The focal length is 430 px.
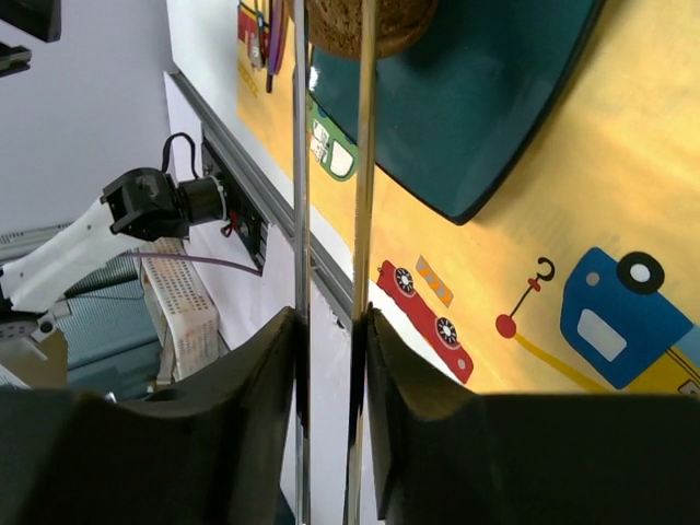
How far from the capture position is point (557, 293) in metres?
0.212

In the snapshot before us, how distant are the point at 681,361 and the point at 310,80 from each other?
0.269 meters

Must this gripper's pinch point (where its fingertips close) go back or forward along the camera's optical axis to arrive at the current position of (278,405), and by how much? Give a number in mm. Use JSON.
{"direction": "back", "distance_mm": 48}

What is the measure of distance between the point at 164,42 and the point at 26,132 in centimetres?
27.3

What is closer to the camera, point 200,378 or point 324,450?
point 200,378

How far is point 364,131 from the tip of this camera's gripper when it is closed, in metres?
0.062

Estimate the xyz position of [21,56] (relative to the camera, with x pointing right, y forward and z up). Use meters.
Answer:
(-0.259, 0.334, 0.168)

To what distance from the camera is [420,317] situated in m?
0.314

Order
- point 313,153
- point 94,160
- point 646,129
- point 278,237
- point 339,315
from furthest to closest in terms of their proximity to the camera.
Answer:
point 94,160 > point 278,237 > point 339,315 > point 313,153 > point 646,129

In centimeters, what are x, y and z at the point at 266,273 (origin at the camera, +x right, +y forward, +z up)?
(-11.4, 58.3, -0.7)

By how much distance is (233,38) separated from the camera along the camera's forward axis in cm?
46.5

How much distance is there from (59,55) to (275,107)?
467mm

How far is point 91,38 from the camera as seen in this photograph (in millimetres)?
655

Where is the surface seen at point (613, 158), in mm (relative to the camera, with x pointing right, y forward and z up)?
(107, 172, 45)

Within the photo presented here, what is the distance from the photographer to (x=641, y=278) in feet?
0.579

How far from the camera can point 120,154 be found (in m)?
0.807

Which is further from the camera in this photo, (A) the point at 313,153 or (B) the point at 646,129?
(A) the point at 313,153

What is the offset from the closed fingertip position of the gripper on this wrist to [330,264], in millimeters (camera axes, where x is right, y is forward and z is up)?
(-12, 264, 21)

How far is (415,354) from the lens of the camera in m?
0.101

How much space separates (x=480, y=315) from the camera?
0.261 meters

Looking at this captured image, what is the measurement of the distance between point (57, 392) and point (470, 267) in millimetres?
242

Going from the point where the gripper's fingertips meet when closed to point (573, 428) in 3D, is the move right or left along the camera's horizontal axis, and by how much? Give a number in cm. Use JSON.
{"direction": "right", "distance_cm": 2.3}

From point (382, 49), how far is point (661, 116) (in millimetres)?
118

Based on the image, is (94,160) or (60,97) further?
(94,160)

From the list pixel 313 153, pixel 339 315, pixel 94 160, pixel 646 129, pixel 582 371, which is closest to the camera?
pixel 646 129

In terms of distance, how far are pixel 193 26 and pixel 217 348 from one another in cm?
68.9

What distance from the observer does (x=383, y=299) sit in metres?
0.349
